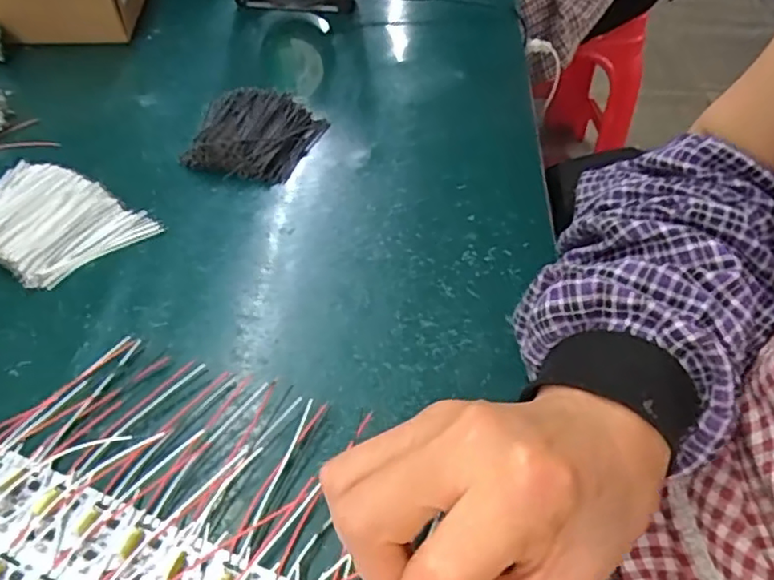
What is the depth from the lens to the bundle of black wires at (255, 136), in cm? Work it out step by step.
Edge pixels: (288, 92), (227, 177)
True span parallel to the image plane ≈ 8.1 cm
Span in the image = √((288 - 227)² + (177 - 92)²) = 105 px
Focal length ≈ 620 px
Depth = focal length × true span / span in the image = 620 × 8.1 / 105 = 47.8 cm
